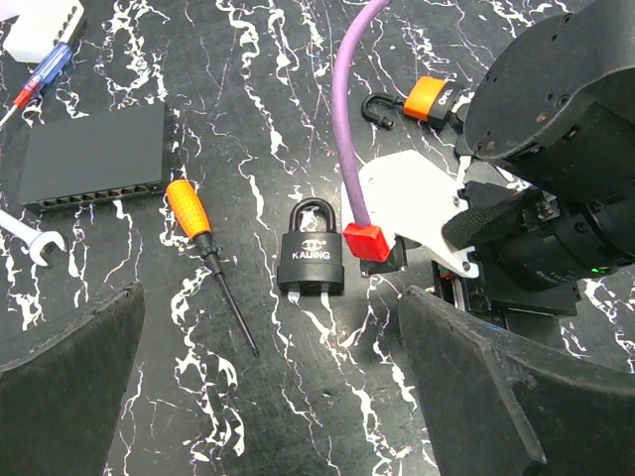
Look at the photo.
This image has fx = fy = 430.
> Going left to right through the image, is the orange-and-black lock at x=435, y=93 the first of the dark padlock and the orange-and-black lock you would count?
No.
> To avoid crossing, the arm entering from the image's left edge should take which object, the orange-and-black lock or the dark padlock?
The dark padlock.
> Cropping slivers off the image's lower edge, which object is lost sooner, the dark padlock or the orange-and-black lock?
The dark padlock.
> Which side should I shove the black box at x=99, y=156 from, right or left, so it slides out of the frame across the closer side edge?
Right.
